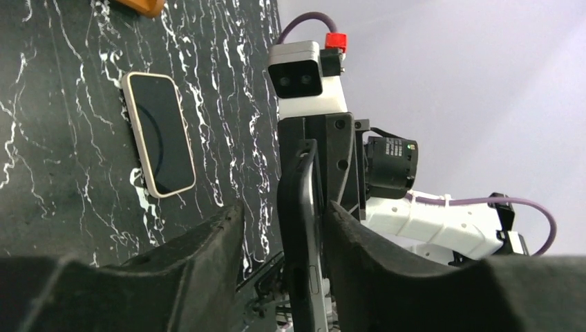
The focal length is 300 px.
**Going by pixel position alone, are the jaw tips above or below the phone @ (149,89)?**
Below.

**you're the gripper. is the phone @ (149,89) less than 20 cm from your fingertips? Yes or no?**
No.

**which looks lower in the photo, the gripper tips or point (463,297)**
Point (463,297).

